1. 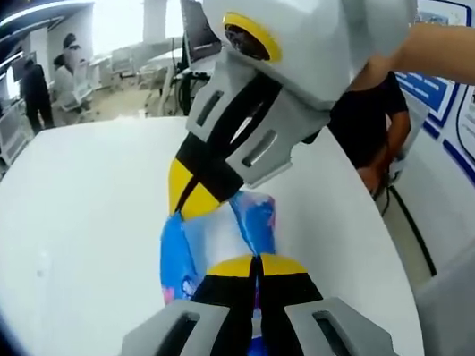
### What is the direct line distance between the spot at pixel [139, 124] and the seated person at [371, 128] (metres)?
0.849 metres

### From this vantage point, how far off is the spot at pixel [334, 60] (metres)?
0.049 metres

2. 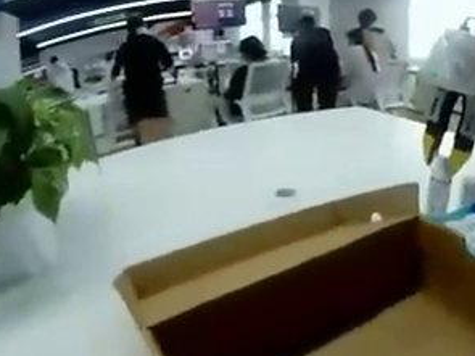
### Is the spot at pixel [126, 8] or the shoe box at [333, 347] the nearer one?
The shoe box at [333, 347]

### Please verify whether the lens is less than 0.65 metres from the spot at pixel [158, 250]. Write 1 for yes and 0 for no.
1

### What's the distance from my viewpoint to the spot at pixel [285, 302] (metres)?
0.271 metres

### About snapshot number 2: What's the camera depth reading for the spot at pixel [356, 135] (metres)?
0.919 metres

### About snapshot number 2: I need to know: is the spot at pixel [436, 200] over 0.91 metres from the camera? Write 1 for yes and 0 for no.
0

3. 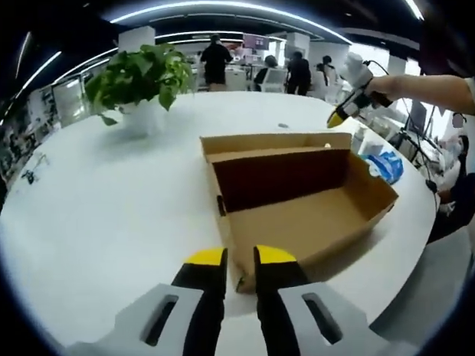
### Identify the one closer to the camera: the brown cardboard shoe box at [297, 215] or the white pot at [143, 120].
The brown cardboard shoe box

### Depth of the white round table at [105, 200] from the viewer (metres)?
0.254 metres

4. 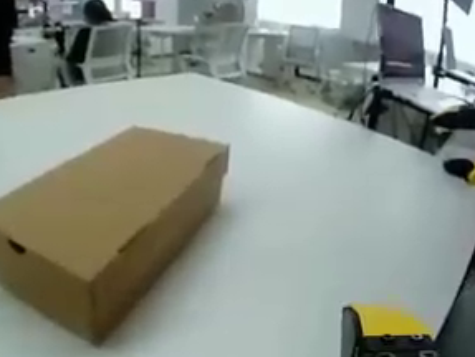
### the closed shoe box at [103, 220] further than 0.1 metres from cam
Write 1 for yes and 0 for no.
1

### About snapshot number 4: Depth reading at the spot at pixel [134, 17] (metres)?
3.608 metres

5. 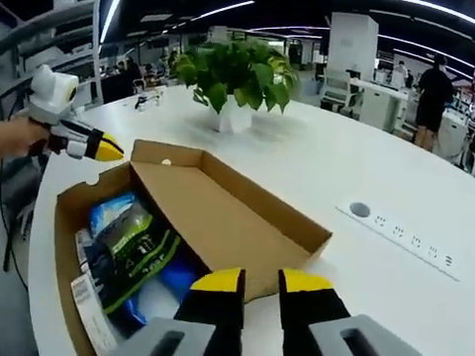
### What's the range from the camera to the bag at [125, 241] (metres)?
0.229 metres

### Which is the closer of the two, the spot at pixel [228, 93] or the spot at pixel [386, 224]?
The spot at pixel [386, 224]

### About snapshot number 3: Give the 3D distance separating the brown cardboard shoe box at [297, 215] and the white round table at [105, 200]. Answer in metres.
0.381 metres

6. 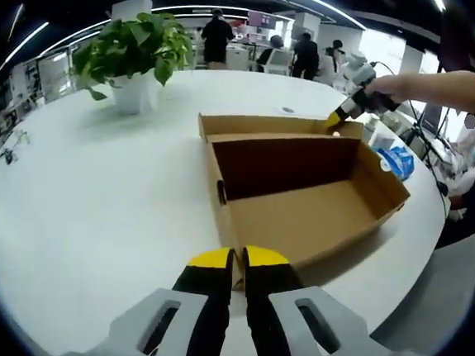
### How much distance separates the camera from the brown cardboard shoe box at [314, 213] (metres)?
0.253 metres

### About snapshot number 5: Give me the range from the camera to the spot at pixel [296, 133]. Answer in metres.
0.640 metres

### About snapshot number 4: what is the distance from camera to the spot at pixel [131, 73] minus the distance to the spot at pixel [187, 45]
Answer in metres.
-1.194 metres

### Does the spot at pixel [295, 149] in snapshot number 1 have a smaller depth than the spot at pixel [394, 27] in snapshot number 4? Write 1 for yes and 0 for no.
1

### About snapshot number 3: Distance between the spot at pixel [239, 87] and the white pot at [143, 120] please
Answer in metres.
2.800 metres

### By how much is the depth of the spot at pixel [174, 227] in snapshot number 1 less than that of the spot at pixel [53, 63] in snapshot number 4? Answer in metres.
2.602 metres

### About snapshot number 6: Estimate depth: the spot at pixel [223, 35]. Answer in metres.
1.936 metres

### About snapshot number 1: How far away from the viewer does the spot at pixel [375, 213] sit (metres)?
0.273 metres

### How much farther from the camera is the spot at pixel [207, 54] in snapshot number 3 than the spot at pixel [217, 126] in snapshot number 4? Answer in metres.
1.188 metres

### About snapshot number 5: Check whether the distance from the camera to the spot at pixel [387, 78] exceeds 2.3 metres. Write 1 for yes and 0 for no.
1

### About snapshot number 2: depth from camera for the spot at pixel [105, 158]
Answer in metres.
1.001 metres

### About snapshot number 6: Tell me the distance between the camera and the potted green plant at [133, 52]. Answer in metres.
0.266 metres

